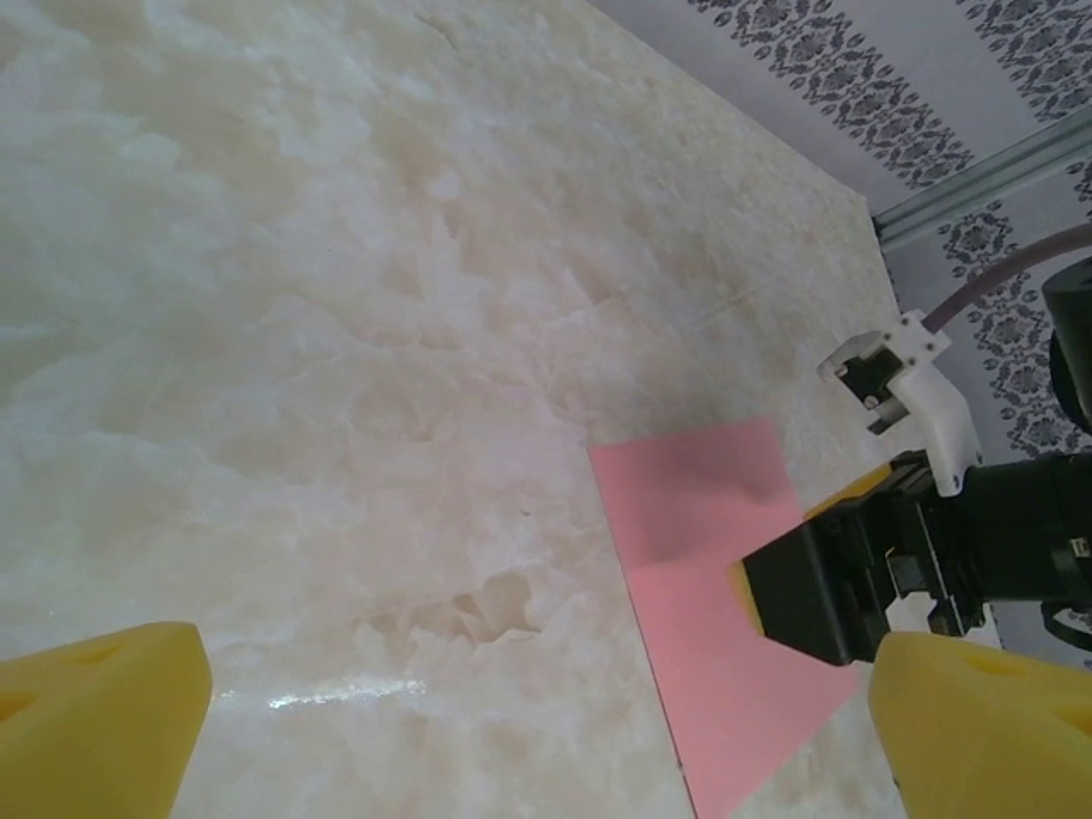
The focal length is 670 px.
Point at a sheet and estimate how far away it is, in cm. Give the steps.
Pixel: (700, 546)
Endpoints: (684, 433), (782, 763)
Apparent size = sqrt((782 - 684)^2 + (763 - 433)^2) = 344 px
True size ≈ 19.0 cm
Depth = focal length * true size / apparent size = 670 * 19.0 / 344 = 37.0 cm
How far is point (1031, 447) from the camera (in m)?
0.72
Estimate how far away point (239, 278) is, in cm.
25.0
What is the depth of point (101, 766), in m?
0.07
